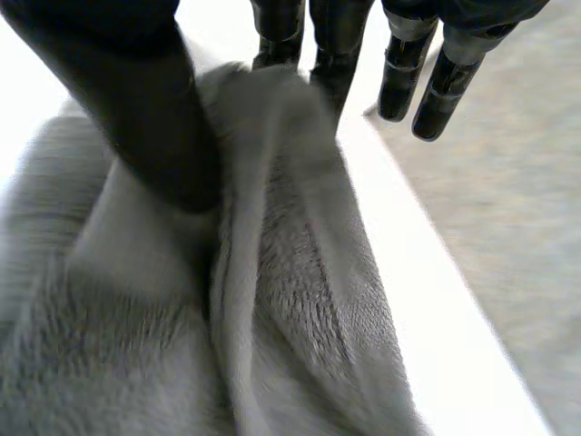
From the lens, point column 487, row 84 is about 66.6 cm away.
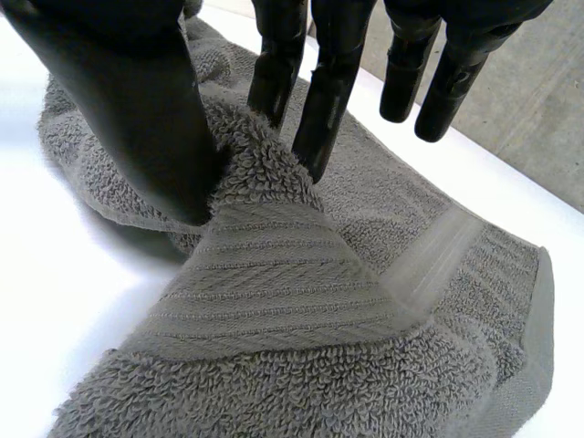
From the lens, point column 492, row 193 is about 51.3 cm away.
